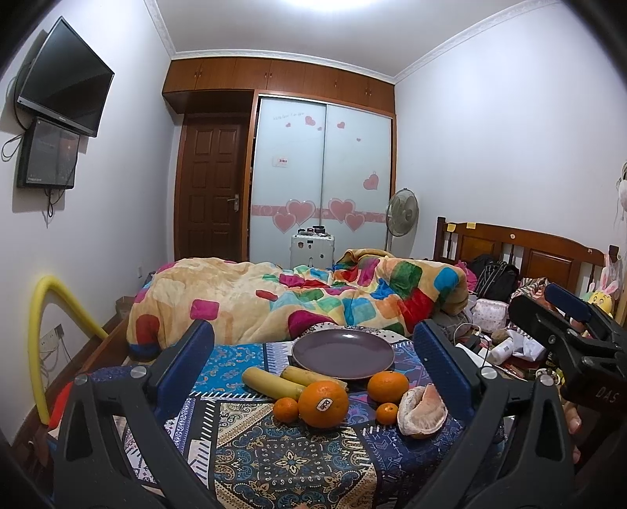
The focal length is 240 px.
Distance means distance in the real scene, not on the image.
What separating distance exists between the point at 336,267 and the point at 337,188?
1.15m

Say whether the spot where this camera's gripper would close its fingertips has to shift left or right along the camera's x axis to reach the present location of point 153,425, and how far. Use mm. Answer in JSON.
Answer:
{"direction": "left", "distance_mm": 43}

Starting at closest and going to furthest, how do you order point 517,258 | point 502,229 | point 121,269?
point 517,258, point 502,229, point 121,269

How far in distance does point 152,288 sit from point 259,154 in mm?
1764

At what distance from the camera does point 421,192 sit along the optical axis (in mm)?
2034

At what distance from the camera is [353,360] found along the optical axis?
1.388ft

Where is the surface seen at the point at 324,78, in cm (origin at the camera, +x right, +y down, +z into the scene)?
(10.9, -185.2, 207.2)

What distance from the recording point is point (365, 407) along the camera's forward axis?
294mm

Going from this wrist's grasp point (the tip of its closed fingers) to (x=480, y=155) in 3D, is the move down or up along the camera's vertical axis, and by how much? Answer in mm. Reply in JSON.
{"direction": "up", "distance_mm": 719}

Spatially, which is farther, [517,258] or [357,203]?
[357,203]

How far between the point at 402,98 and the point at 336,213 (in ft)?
5.04

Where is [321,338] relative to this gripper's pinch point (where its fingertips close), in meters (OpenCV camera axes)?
(0.015, 0.151, 0.363)

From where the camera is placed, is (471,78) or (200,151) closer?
(471,78)

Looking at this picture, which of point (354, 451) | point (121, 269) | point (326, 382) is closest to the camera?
point (354, 451)

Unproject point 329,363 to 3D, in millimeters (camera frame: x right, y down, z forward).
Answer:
(28, 205, 410)

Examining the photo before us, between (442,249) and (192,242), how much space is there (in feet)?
8.69

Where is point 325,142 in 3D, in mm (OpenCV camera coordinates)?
(115, -1098, 2238)

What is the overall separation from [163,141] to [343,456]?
2.94 m

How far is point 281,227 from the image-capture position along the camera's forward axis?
2283 millimetres

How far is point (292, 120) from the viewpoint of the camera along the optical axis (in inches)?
83.74

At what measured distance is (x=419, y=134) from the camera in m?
1.98

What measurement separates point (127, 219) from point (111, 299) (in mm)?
672

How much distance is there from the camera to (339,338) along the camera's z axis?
19.69 inches

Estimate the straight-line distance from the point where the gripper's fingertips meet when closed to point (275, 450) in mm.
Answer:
218

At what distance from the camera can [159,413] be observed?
5.4 cm

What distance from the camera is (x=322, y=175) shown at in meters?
2.29

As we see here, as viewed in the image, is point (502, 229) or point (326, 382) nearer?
point (326, 382)
